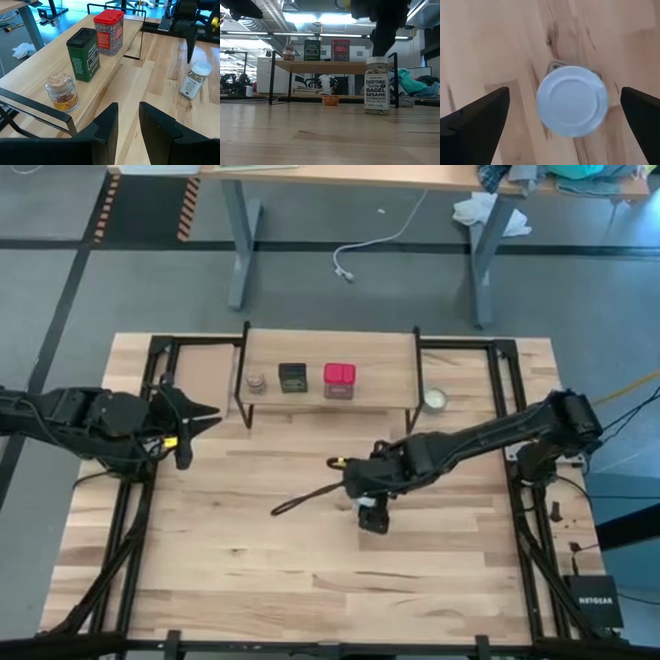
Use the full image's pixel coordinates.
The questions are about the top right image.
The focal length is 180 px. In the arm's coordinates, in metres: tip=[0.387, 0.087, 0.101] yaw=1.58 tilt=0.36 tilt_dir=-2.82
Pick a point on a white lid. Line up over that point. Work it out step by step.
White lid: pixel (571, 99)
Going straight down, the gripper lands at: (567, 96)
Gap right in the picture ≈ 0.002 m
Gap up in the picture ≈ -0.001 m
Picture right, in the arm's axes = (cos(yaw), sin(yaw)) = (cos(1.58), sin(1.58)) = (-0.009, 1.000)
Picture up, in the arm's axes = (-sin(yaw), cos(yaw)) = (-1.000, -0.009)
Move = gap right * picture right + gap up * picture up = 0.002 * (-0.009, 1.000) + (-0.001) * (-1.000, -0.009) = (0.001, 0.002) m
Goal = tip + move = (0.387, 0.087) + (0.001, 0.002) = (0.388, 0.089) m
Distance to move = sqrt(0.001^2 + 0.002^2) = 0.002 m
Lined up before moving (within 0.02 m)? 0.002 < 0.02, so yes
